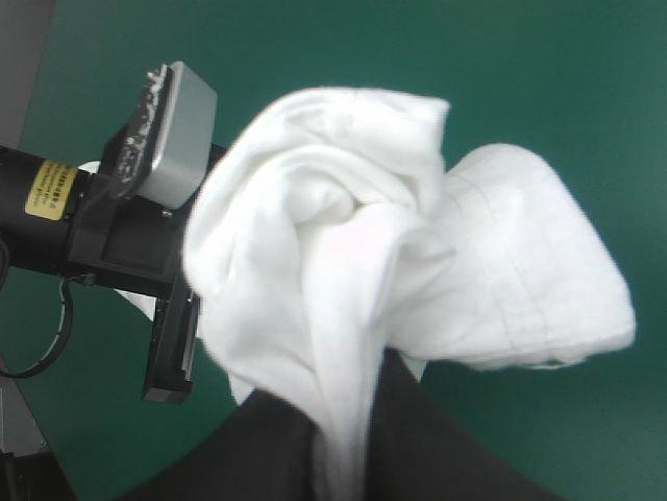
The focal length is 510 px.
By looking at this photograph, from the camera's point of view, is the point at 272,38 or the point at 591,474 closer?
the point at 591,474

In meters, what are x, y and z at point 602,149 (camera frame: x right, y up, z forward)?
(0.124, 0.035, 0.237)

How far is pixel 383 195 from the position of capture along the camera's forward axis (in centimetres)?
10.0

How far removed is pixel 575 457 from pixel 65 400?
503 mm

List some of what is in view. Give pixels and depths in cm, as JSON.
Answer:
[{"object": "T-shirt", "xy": [313, 230], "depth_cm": 9.5}]

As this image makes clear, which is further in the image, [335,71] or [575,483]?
[335,71]

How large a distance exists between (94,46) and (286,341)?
23.79 inches

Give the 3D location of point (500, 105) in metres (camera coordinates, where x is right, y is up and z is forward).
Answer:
(0.088, 0.063, 0.270)

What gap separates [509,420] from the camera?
0.823 feet

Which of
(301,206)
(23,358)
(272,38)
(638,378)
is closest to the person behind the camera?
(301,206)

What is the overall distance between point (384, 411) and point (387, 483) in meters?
0.02

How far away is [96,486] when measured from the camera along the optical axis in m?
0.48

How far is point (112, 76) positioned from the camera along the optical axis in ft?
1.80

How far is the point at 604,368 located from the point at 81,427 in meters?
0.48

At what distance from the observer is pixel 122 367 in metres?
0.48

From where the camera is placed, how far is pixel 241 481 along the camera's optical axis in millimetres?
62

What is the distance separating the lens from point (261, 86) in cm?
39.6

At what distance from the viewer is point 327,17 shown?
0.36 m
